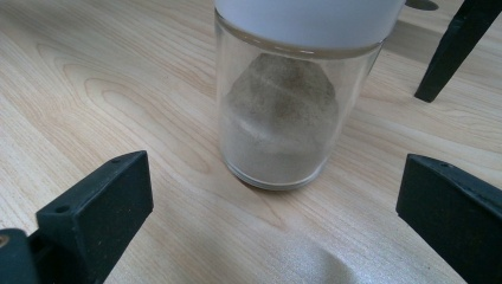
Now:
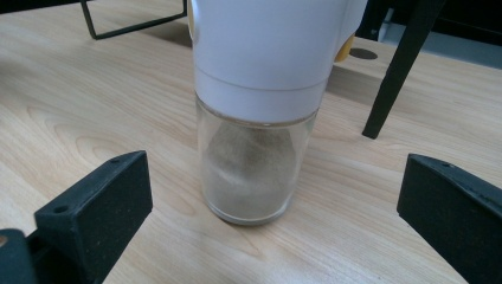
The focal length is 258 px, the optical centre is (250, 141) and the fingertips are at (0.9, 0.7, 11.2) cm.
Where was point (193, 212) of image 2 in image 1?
[208, 169]
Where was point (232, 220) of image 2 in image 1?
[253, 183]
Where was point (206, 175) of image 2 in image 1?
[225, 126]
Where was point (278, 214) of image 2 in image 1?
[308, 181]
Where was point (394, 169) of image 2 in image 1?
[453, 140]
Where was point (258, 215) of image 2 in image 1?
[284, 180]
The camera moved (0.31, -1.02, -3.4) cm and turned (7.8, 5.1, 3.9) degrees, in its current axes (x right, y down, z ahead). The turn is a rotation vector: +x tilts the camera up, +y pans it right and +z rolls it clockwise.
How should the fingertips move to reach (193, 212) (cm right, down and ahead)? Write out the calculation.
Match in image 1: (208, 169)
Lens distortion: small
With the camera's turn undone = (208, 169) rotated by (-7.8, -5.1, -3.9) degrees = (186, 210)
Parallax in x = 186 - 193 = -7 px, too small to triangulate
Depth ≈ 19.5 cm
Right of the camera = (x - centre x) * depth / focal length = (193 - 250) * 19.5 / 258 = -4.3 cm
Down from the camera = (y - centre y) * depth / focal length = (212 - 141) * 19.5 / 258 = 5.4 cm
From the fingertips = (right, down, depth) - fingertips = (-4.3, 5.4, 19.5) - (0.9, 0.7, 11.2) = (-5.2, 4.7, 8.3) cm
Is that point where the fingertips would close? no
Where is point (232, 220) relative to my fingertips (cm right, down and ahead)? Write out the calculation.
Match in image 1: (253, 183)
Lens distortion: small
With the camera's turn undone = (253, 183) rotated by (-7.8, -5.1, -3.9) degrees = (234, 221)
Parallax in x = 234 - 232 = 2 px, too small to triangulate
Depth ≈ 18.4 cm
Right of the camera = (x - centre x) * depth / focal length = (232 - 250) * 18.4 / 258 = -1.3 cm
Down from the camera = (y - centre y) * depth / focal length = (220 - 141) * 18.4 / 258 = 5.6 cm
From the fingertips = (right, down, depth) - fingertips = (-1.3, 5.6, 18.4) - (0.9, 0.7, 11.2) = (-2.2, 4.9, 7.2) cm
Is that point where the fingertips would close? no
